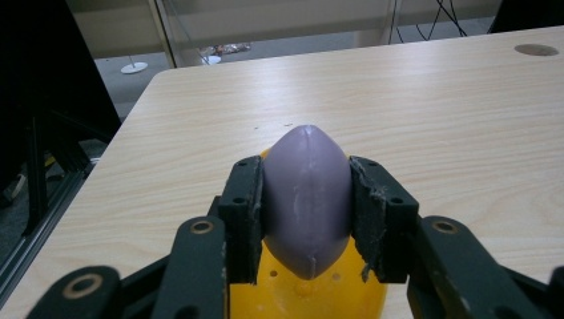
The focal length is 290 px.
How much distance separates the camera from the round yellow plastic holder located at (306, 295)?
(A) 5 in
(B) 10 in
(A)
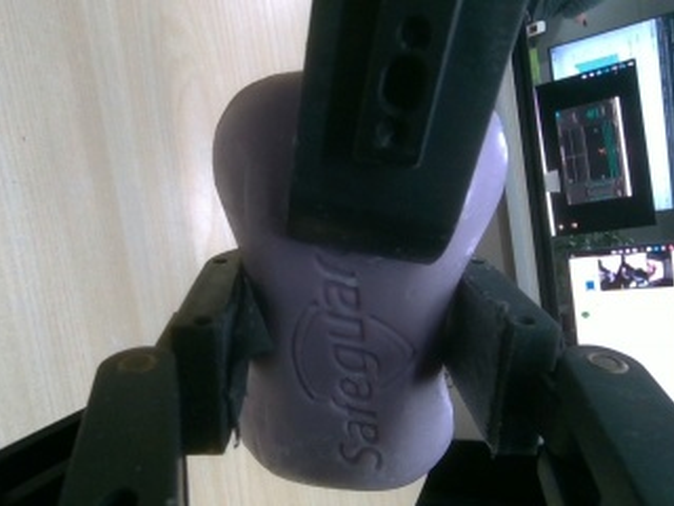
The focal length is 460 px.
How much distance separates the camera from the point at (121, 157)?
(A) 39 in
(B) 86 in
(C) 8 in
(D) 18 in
(C)
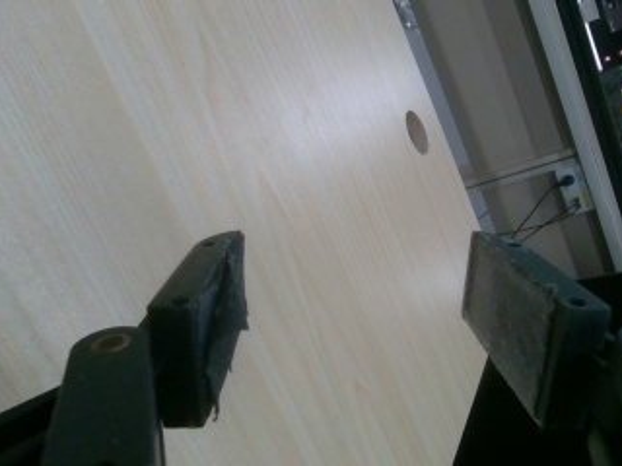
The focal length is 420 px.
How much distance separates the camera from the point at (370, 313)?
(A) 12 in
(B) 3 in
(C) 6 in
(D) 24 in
(A)
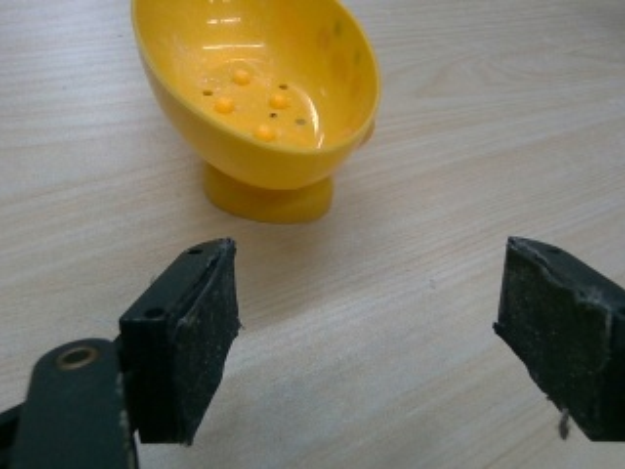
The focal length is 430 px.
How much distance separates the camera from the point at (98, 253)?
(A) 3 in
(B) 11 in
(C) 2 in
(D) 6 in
(D)
